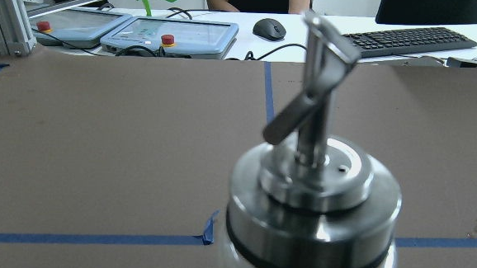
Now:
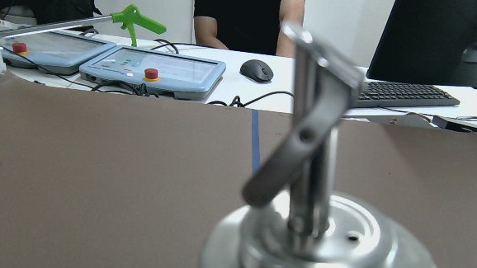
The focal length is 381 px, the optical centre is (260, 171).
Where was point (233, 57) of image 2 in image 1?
[246, 18]
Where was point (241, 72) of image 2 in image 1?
[254, 33]
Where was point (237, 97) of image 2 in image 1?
[250, 52]
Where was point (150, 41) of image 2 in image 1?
[164, 10]
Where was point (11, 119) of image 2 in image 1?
[48, 85]
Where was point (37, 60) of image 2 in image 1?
[61, 36]
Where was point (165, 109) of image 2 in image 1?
[183, 66]
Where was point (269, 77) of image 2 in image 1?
[282, 34]
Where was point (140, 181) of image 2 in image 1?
[166, 128]
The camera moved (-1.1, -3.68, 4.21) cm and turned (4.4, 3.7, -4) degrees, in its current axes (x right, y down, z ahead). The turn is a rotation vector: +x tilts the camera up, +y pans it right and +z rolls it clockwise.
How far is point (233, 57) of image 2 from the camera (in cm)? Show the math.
Match in image 1: (246, 18)
Lens distortion: small
With the camera's turn undone = (246, 18) rotated by (-4.4, -3.7, 4) degrees = (231, 49)
Disparity in y = 49 - 57 = -8 px, too small to triangulate
Estimated depth: about 117.3 cm
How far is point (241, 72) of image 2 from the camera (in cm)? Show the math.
Match in image 1: (254, 33)
Lens distortion: small
With the camera's turn undone = (254, 33) rotated by (-4.4, -3.7, 4) degrees = (238, 64)
Disparity in y = 64 - 72 = -8 px, too small to triangulate
Estimated depth: about 105.0 cm
